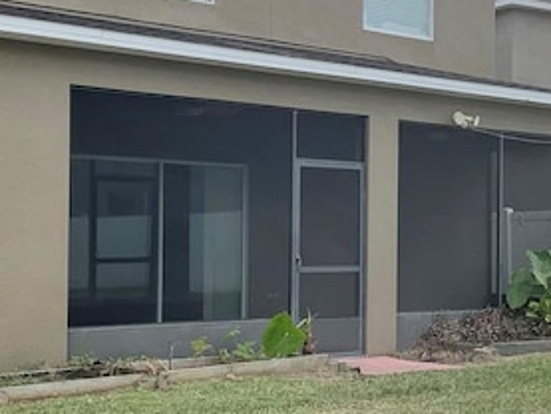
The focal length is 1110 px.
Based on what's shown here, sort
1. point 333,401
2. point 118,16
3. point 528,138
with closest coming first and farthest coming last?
point 333,401, point 118,16, point 528,138

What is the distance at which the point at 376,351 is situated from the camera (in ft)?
41.1

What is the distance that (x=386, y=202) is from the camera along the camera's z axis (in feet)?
41.0

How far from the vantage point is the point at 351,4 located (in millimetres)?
14002

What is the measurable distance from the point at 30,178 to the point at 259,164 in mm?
4571

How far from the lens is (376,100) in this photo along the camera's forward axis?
489 inches

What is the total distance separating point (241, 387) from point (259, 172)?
15.5 feet

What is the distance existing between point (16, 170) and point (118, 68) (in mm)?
1387

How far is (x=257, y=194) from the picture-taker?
13.9 metres

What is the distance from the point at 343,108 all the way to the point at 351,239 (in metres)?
1.52

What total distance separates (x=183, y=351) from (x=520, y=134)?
5.18m

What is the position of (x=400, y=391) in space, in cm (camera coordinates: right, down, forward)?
(105, 154, 945)

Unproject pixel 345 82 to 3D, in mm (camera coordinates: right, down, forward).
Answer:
(758, -1353, 12015)

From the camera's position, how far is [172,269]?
523 inches

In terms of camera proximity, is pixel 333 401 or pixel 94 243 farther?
pixel 94 243

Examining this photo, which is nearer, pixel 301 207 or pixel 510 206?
pixel 301 207

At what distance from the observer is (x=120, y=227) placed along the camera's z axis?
1310cm

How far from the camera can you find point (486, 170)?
1486 cm

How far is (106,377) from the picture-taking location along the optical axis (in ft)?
31.8

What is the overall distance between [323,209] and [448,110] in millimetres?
1980

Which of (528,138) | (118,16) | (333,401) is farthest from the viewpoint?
(528,138)

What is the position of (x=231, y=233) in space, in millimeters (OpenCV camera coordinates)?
(-530, 321, 13624)
